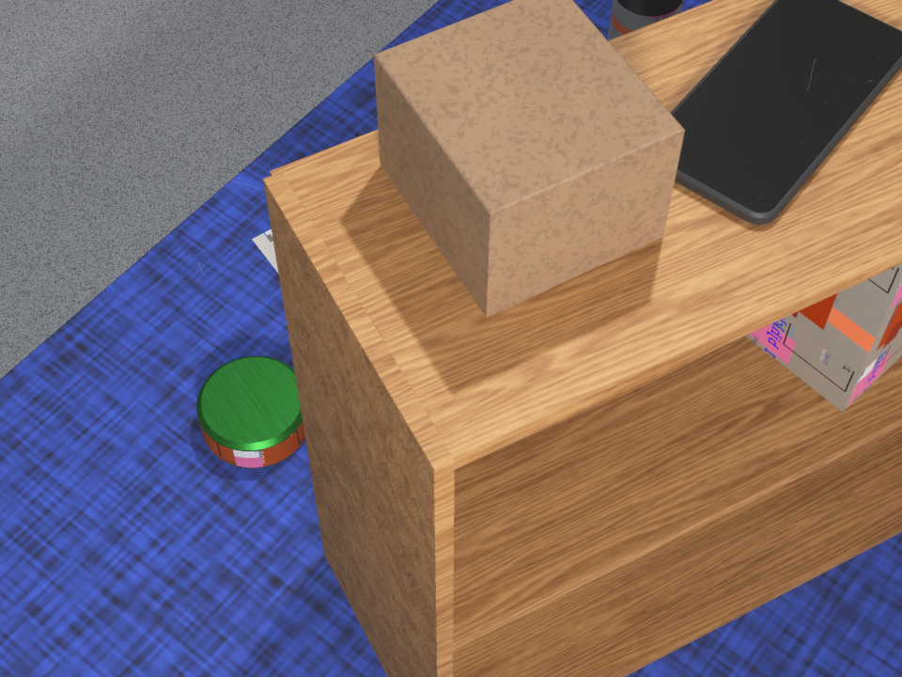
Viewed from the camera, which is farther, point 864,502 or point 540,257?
point 864,502

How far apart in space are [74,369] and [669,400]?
0.51m

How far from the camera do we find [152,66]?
8.420ft

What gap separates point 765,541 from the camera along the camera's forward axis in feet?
3.45

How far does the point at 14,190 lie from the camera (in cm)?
240.4

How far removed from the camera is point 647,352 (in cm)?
64.9

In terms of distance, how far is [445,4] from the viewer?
54.43 inches

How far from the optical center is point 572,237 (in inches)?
25.31

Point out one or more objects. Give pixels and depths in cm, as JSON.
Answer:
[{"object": "can", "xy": [251, 412], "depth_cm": 108.4}]

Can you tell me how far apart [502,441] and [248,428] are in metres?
0.48

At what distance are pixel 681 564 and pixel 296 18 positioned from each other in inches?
71.60

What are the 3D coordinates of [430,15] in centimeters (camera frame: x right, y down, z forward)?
(-1.9, -30.9, 137.4)

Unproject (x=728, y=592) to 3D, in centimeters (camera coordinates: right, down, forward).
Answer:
(19.9, 18.2, 103.0)

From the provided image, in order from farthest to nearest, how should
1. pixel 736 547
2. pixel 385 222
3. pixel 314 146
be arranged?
pixel 314 146, pixel 736 547, pixel 385 222

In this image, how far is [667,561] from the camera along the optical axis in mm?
1043

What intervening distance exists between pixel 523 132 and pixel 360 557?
37.2 cm

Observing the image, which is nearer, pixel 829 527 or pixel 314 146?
pixel 829 527

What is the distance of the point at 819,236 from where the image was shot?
686 millimetres
